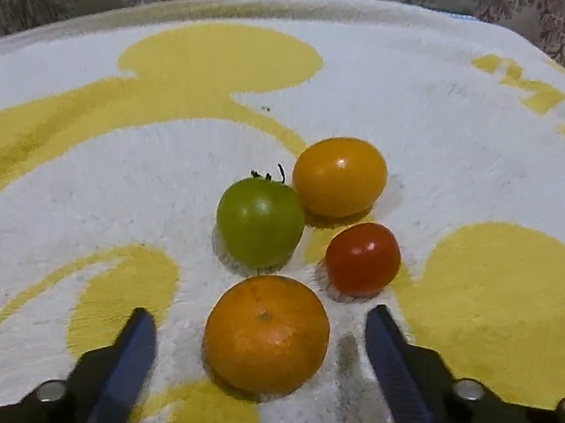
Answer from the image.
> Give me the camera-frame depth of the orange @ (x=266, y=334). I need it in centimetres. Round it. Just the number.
11
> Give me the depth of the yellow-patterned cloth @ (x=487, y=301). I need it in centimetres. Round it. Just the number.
14
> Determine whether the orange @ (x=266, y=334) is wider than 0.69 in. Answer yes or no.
yes
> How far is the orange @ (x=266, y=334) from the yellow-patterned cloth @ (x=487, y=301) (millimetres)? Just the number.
104
